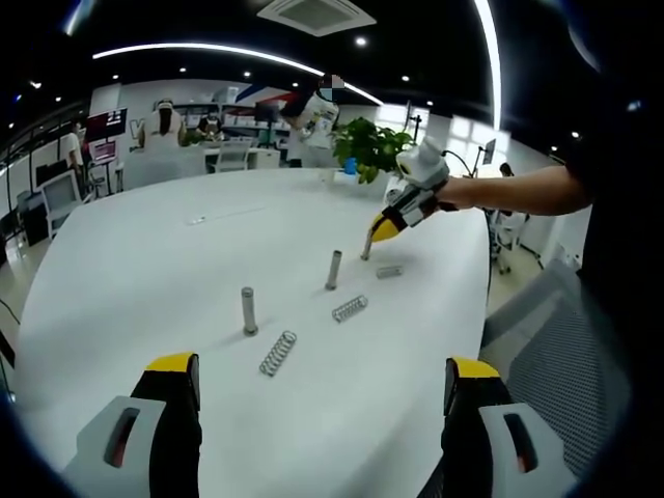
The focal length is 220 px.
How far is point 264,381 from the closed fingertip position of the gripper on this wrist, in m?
0.100

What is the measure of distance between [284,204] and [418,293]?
17.71 inches

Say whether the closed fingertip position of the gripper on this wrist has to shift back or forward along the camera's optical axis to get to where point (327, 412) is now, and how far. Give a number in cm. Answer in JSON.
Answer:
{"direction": "forward", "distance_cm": 3.9}

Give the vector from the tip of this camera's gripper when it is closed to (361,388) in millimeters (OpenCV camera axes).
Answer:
(28, 65, 64)

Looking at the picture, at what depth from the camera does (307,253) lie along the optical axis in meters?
0.390

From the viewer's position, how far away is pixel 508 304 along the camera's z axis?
26.4 centimetres

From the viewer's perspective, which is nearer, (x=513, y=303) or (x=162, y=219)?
(x=513, y=303)

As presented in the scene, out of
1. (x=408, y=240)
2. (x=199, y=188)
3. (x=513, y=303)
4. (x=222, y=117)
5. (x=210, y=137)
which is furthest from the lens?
(x=222, y=117)

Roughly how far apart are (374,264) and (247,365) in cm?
27.9

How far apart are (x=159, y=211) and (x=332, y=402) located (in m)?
0.619

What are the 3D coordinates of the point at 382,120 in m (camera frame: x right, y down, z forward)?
(1.353, -3.427, 4.626)

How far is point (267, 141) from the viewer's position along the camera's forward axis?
3459 mm

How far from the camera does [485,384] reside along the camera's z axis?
6.4cm

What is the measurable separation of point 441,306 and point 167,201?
0.768 metres

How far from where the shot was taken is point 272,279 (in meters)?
0.307

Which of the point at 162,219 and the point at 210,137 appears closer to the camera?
the point at 162,219

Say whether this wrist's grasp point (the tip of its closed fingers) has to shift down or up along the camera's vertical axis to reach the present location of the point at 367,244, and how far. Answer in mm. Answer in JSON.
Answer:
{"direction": "up", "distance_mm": 82}

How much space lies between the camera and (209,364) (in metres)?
0.171

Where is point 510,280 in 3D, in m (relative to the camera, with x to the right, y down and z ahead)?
(2.549, 0.322, 2.272)

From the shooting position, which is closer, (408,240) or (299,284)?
(299,284)

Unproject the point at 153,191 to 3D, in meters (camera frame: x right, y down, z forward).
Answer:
(-0.691, -0.261, 0.634)

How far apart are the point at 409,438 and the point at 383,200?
2.791ft

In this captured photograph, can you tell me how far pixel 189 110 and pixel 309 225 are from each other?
4.757 metres

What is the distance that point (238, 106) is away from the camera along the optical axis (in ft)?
12.109

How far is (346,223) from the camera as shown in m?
0.553

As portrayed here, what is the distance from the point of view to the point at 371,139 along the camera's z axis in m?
0.740

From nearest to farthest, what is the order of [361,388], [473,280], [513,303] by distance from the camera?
[361,388] → [513,303] → [473,280]
